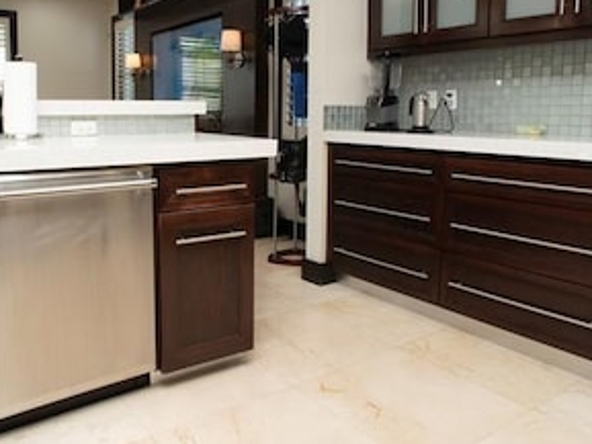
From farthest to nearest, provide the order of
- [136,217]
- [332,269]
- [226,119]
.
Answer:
[226,119] > [332,269] > [136,217]

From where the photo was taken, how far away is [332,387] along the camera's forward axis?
2.14 meters

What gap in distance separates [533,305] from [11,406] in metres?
2.10

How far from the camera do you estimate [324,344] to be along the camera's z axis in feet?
8.20

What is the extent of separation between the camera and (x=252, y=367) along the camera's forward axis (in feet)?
7.37

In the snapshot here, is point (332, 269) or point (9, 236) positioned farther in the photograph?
point (332, 269)

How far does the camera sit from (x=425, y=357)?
245 centimetres

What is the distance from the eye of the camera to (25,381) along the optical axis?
1.64 meters

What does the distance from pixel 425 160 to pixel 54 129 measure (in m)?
1.79

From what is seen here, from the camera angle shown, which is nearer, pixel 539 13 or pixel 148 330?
pixel 148 330

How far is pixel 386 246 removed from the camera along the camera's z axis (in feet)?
9.69

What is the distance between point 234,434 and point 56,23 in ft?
23.9

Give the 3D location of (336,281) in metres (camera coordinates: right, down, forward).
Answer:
(0.22, 0.35, 3.37)

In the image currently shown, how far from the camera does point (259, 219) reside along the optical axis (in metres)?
4.50

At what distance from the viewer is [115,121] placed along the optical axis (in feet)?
7.44

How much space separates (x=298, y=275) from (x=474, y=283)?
1.24 metres

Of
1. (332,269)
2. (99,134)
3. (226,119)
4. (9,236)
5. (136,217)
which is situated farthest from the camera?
(226,119)

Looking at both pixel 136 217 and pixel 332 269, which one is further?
pixel 332 269

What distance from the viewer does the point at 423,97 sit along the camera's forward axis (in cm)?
305

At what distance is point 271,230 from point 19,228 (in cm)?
312

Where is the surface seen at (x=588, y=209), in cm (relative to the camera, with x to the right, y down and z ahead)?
(110, -7, 220)

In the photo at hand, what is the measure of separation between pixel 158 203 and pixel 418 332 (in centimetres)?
152

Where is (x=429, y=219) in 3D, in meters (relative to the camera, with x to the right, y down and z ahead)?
(0.64, -0.03, 2.72)
